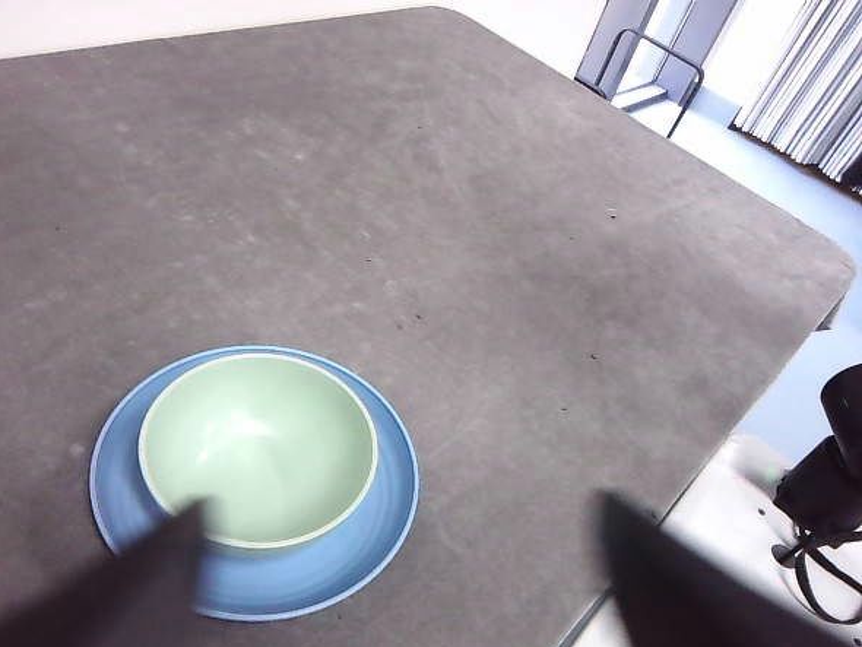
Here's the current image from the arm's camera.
Please give the horizontal and the vertical move that line up the jaws with the blue plate at [301, 580]. Left 62 millimeters and down 191 millimeters.
Looking at the image, how far left or right of the fingertips is the green bowl at [263, 434]? Left 98 millimeters.
